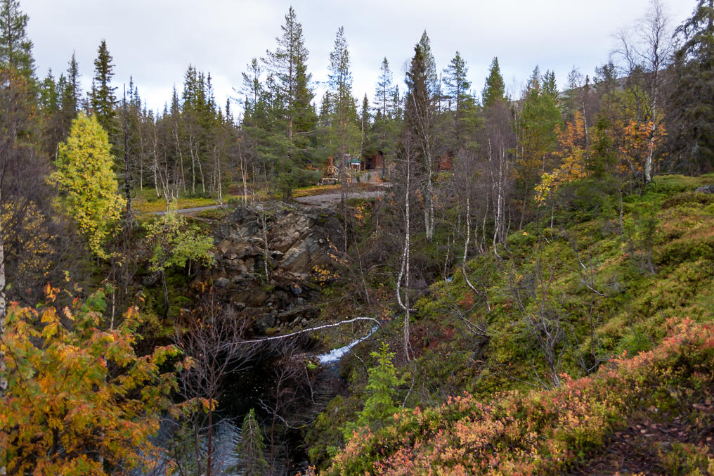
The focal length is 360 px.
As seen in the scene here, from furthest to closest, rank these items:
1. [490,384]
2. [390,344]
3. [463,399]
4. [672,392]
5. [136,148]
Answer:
[136,148] > [390,344] > [490,384] > [463,399] > [672,392]

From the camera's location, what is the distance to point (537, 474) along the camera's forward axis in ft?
14.5

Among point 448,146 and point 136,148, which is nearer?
point 448,146

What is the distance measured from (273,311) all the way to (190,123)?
2657 centimetres

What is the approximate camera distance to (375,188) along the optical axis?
33.6m

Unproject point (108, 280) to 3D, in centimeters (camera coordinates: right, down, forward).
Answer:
(-1400, 238, 2008)

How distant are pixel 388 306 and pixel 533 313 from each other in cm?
762

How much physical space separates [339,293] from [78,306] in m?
19.0

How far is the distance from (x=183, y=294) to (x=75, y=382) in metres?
20.7

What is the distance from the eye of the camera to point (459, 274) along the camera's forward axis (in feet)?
60.9

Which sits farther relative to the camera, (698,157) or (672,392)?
(698,157)

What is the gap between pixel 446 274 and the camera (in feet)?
66.5

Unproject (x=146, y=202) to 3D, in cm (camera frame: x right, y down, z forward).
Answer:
(-2040, -341, 3453)

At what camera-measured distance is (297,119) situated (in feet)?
98.5

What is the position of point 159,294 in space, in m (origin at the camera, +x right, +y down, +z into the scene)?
(-13.06, 3.77, 23.59)

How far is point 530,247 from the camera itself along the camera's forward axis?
59.9ft

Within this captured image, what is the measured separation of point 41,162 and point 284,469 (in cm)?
1837

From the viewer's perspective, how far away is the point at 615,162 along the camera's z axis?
1816 centimetres

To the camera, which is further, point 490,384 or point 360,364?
point 360,364

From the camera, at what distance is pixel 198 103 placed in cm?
4450

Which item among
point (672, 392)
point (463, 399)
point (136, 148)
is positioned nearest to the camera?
point (672, 392)

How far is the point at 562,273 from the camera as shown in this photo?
1337 cm

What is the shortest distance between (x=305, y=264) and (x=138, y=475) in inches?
623
